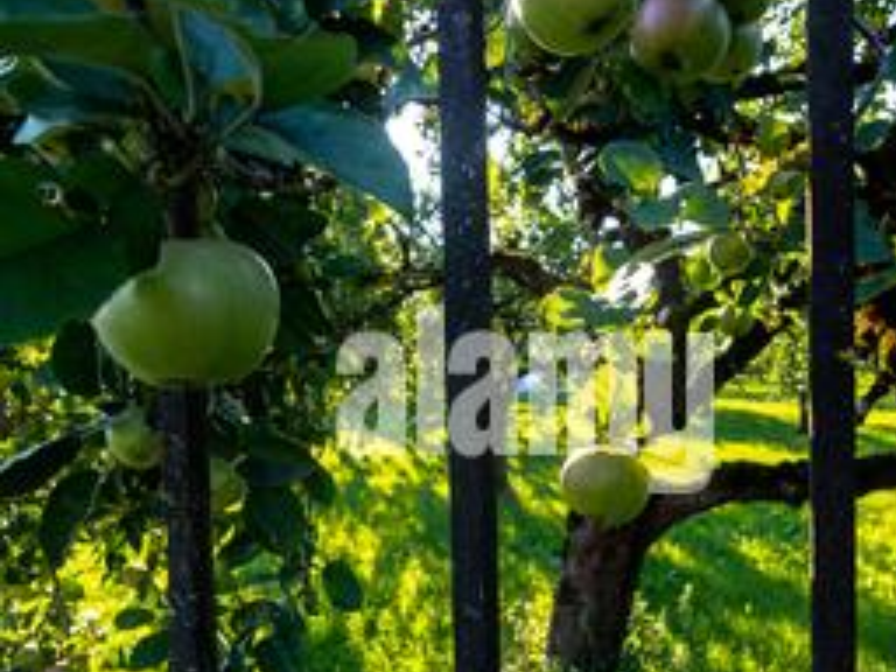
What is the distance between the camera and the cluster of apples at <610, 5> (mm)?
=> The range from the camera to the cluster of apples at <610, 5> is 826mm.
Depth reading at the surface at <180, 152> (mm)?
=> The camera depth at the surface at <180, 152> is 670mm.
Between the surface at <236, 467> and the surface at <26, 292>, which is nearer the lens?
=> Between the surface at <236, 467> and the surface at <26, 292>, the nearer to the camera turns out to be the surface at <26, 292>.
